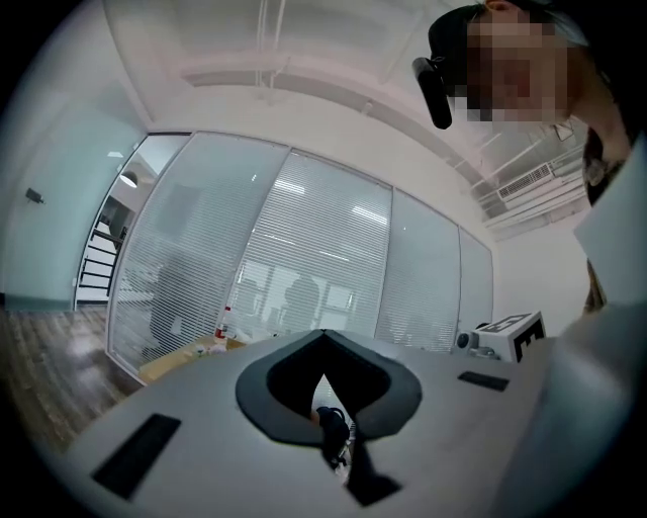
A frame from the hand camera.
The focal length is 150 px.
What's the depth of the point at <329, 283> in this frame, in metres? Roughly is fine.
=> Looks like 1.06 metres.
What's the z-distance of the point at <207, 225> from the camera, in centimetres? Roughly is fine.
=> It's roughly 95 centimetres from the lens.
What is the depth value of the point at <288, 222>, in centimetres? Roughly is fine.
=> Depth: 110 centimetres.
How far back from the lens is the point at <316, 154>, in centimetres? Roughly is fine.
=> The camera is 128 centimetres from the point at <316, 154>.
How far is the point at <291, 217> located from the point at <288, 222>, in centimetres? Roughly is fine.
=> Approximately 5 centimetres.
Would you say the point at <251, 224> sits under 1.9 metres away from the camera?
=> Yes
